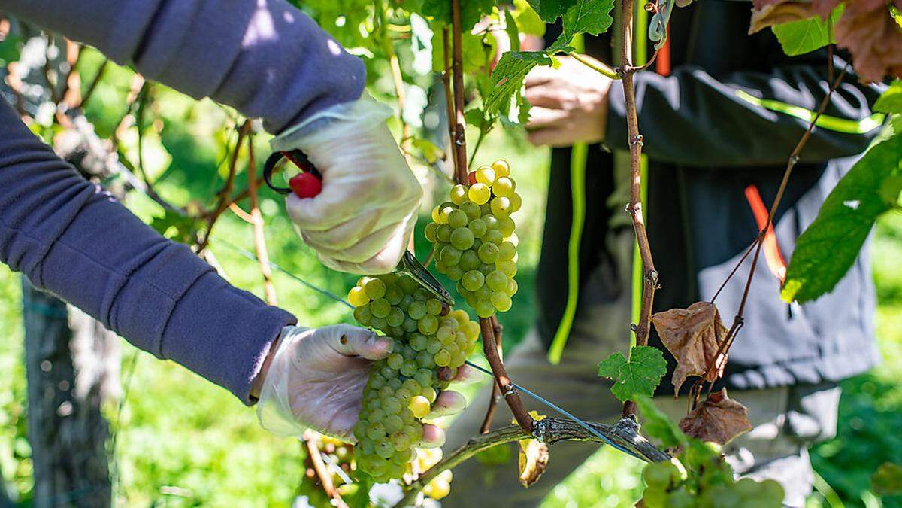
From the viewpoint of this photo, the latex glove located at <331, 382> is 1167 mm away.
The latex glove located at <331, 382> is approximately 100 mm in width.
The distance between the lens and the green grape bunch located at <404, 368> is 1069 mm.
Out of the green grape bunch located at <404, 368> and the pruning shears, the one that is bigger in person is the pruning shears.
From the viewpoint of this photo, the brown twig located at <766, 227> is 1008 mm away.
